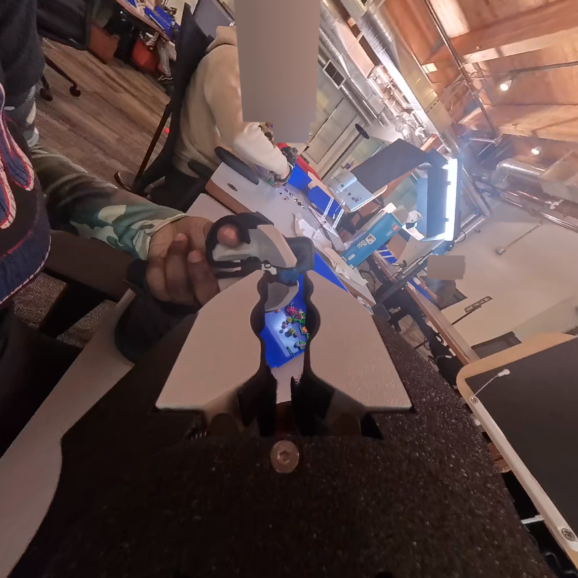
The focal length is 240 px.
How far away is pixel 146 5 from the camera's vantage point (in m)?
3.395

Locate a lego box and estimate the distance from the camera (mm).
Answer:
(368,240), 903 mm

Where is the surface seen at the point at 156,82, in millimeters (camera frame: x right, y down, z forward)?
(-2323, -3602, 4239)

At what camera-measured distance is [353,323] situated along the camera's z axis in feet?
0.298

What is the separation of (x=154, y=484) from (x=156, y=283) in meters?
0.182

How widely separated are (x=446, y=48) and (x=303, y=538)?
5.782 metres

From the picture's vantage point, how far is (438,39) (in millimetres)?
3852

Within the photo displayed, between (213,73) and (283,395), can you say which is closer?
(283,395)

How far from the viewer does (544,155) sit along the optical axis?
385.2 centimetres

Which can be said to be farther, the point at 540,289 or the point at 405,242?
the point at 540,289

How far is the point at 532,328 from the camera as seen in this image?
3949mm

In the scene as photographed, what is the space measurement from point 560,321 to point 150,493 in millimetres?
5759

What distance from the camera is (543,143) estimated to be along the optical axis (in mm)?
3783

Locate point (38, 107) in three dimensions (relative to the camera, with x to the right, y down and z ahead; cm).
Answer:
(-166.8, -120.9, 161.4)

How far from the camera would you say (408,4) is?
12.011 ft

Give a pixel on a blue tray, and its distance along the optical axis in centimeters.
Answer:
(278,354), 36.8 centimeters

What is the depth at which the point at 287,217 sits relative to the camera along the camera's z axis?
37.83 inches

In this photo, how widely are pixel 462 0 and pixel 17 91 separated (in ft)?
17.268

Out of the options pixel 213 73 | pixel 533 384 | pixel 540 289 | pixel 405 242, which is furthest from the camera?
pixel 540 289
